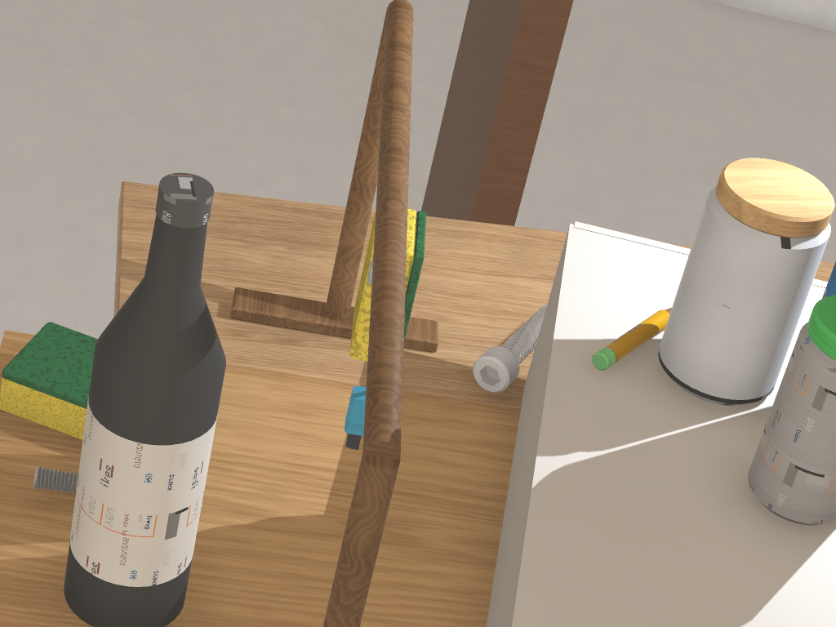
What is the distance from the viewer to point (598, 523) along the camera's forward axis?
118.3 cm

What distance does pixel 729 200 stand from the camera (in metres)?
1.242

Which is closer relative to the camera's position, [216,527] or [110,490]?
[110,490]

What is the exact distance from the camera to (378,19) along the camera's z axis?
3.980m

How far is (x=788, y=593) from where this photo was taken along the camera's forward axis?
3.819 feet

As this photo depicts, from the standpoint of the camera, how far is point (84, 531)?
1211mm

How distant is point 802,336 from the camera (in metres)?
1.178

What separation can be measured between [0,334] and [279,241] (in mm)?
1347

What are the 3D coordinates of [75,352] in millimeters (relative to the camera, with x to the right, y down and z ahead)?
(-239, 27, 1409)

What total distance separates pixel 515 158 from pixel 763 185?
5.032ft

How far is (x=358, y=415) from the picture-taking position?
43.13 inches

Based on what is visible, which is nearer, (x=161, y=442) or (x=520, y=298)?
(x=161, y=442)

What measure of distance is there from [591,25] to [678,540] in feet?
10.033

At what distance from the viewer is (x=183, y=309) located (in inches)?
44.54

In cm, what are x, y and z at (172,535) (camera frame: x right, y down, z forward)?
(-14.7, 13.3, 120.6)

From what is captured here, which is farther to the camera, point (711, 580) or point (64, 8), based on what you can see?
point (64, 8)

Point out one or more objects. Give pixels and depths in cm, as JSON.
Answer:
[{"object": "marker", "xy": [631, 340], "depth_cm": 133.0}, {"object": "jar", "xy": [746, 281], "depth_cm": 125.0}]

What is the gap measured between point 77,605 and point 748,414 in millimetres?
443
